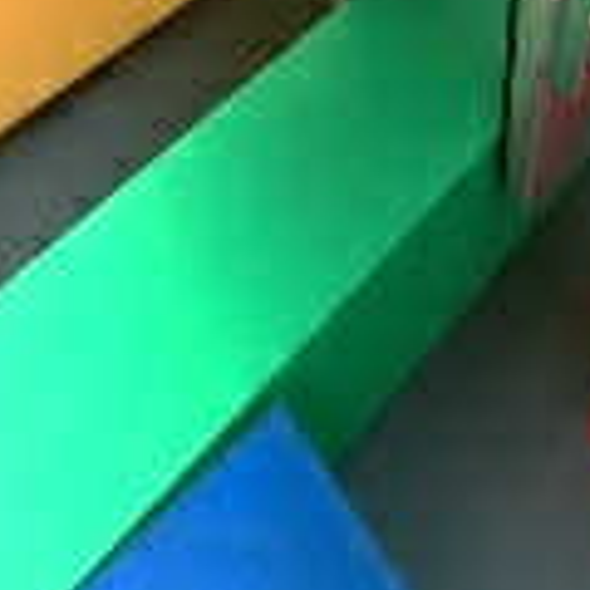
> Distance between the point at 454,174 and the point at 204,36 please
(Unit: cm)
8.4
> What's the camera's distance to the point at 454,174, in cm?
13.6
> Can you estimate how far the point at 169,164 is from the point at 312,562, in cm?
6.5
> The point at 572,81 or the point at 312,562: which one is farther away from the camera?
point at 572,81
